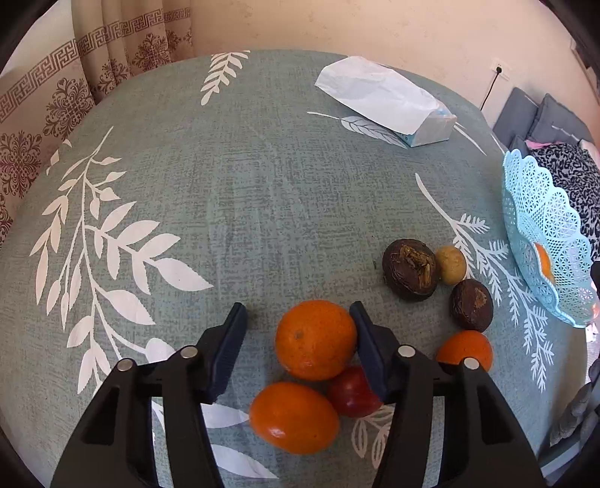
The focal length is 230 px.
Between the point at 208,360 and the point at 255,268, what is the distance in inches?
2.78

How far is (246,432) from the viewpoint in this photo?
0.301ft

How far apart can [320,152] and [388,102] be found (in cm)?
9.4

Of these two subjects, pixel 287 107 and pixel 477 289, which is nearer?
pixel 477 289

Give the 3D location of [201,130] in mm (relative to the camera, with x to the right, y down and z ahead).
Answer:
(-95, -118, 196)

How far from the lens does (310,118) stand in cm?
21.5

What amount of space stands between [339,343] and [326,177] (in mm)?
127

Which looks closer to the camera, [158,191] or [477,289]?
[477,289]

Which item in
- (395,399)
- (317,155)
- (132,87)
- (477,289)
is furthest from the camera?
(132,87)

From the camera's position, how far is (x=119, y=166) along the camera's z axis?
16.8 cm

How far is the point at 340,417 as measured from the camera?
99mm

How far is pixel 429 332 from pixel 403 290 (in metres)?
0.037

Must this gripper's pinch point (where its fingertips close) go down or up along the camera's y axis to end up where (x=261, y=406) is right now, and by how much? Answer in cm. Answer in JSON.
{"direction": "down", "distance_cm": 3.1}

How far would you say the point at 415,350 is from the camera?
74mm

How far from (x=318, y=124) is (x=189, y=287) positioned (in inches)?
7.49

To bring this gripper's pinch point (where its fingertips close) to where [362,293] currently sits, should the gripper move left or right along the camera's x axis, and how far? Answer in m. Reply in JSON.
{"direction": "right", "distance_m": 0.040}

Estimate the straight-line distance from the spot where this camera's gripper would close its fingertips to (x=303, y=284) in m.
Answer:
0.015

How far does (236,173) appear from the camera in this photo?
17.0 cm

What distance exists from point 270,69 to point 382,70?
0.542 ft

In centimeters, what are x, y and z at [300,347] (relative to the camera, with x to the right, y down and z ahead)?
(0.1, 4.2, 9.2)

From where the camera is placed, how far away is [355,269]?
0.143 meters

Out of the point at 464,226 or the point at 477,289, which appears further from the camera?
the point at 464,226

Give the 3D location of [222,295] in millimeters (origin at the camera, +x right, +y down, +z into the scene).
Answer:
(-44, 27, 128)

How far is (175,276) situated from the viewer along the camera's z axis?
12.9 centimetres

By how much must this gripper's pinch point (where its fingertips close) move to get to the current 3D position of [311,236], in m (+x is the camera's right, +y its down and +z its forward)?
(0.009, -0.042, 0.020)

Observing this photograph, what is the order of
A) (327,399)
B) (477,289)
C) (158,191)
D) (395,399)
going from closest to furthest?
(395,399), (327,399), (477,289), (158,191)

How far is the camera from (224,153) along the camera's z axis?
0.180 meters
